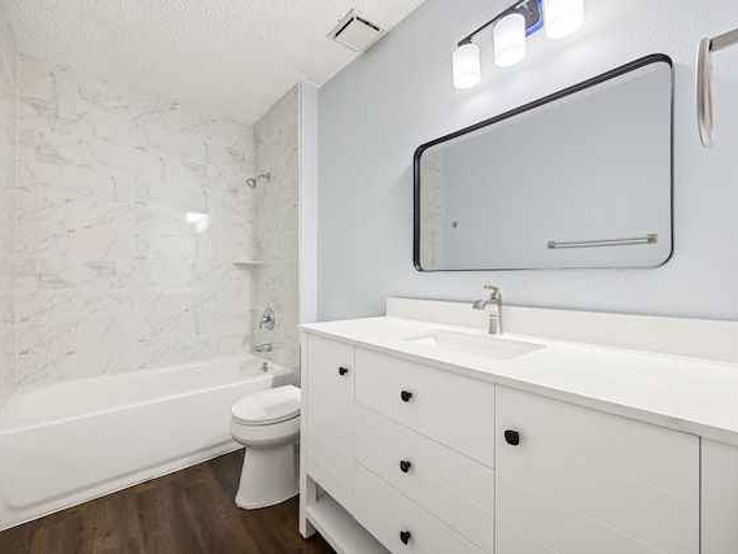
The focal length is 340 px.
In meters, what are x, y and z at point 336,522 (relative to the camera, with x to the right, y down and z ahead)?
(-0.13, 0.99, 1.36)

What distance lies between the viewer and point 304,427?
145 cm

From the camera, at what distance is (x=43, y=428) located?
1.56m

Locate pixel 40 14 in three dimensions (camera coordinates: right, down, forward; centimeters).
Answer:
(-171, -136, 169)

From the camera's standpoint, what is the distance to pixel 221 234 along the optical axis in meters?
2.84

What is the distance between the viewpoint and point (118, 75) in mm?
2232

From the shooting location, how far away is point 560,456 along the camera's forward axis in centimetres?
67

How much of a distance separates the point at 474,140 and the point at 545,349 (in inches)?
36.2

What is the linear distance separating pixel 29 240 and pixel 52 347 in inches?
27.3

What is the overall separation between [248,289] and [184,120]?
4.82ft

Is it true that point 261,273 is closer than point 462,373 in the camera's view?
No

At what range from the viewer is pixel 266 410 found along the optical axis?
177 cm

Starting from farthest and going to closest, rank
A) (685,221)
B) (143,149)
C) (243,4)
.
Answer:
(143,149) > (243,4) > (685,221)

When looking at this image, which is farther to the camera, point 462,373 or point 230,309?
point 230,309

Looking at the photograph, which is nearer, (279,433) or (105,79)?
(279,433)

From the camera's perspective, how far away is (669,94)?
3.21 ft

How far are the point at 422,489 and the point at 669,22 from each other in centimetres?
148

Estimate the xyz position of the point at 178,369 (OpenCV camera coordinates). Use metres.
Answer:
(-1.47, 0.71, 2.54)

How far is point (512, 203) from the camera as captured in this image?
1.36 metres

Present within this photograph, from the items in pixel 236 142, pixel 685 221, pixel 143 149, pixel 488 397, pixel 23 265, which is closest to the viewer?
pixel 488 397

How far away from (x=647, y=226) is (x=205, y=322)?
112 inches

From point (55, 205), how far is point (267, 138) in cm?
154

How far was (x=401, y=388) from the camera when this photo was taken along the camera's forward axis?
3.30ft
